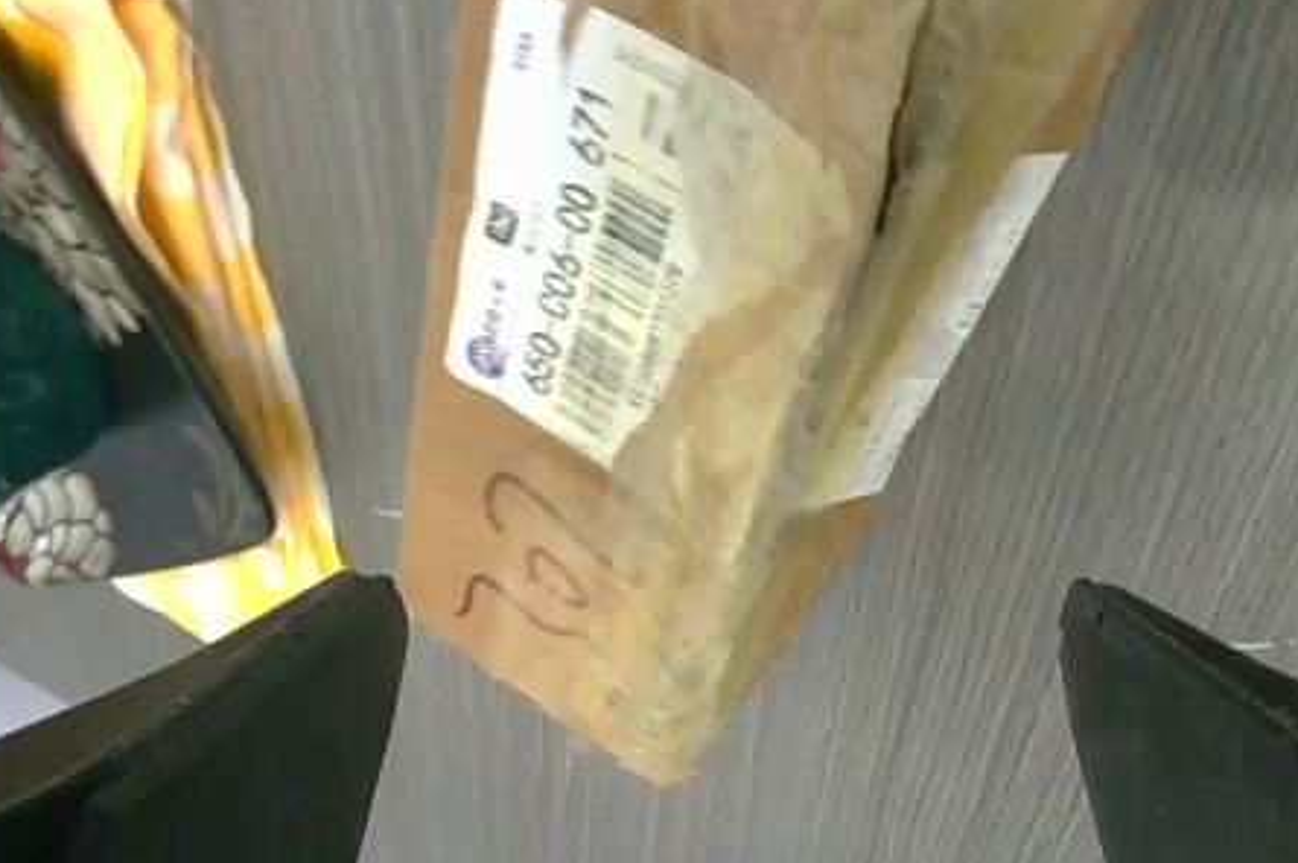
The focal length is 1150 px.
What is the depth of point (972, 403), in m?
0.242
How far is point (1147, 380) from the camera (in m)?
0.221
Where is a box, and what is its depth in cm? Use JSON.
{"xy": [800, 4], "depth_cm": 13.6}
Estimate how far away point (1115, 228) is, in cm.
20.9
